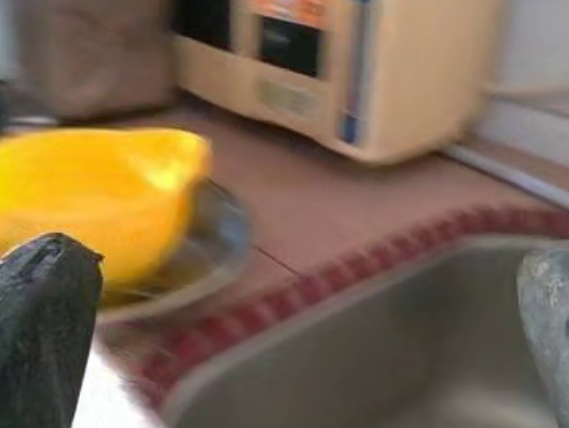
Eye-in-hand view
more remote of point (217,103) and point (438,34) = Point (217,103)
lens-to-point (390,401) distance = 17 inches
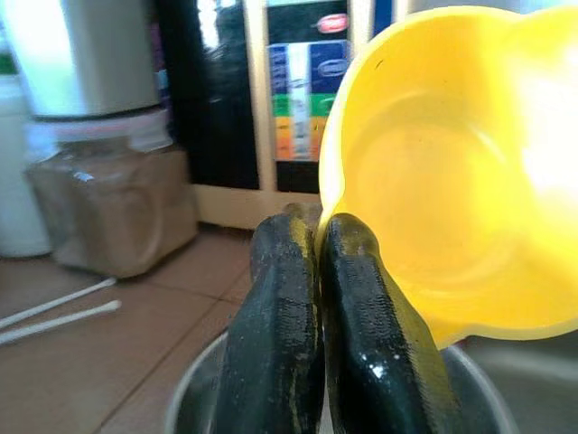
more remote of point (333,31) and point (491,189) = Point (333,31)
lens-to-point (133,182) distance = 12 inches
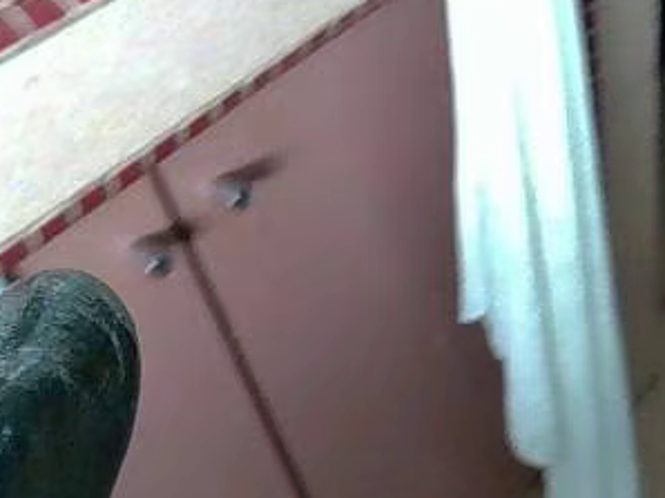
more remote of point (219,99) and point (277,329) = Point (277,329)
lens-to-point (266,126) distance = 20 inches
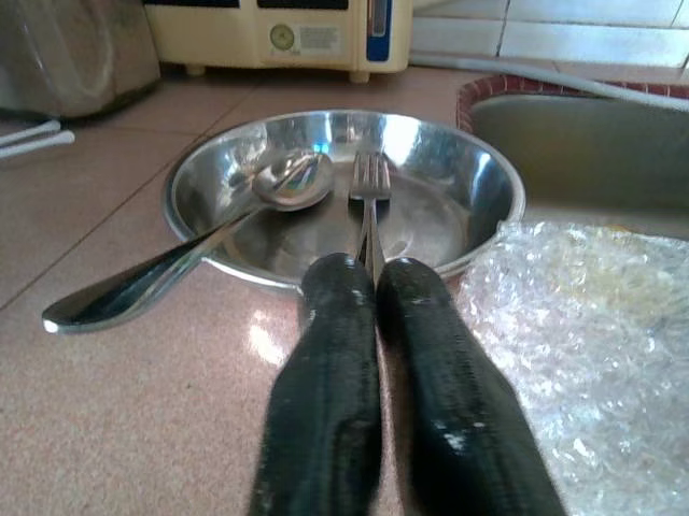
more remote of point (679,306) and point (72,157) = Point (72,157)
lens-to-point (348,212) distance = 9 inches
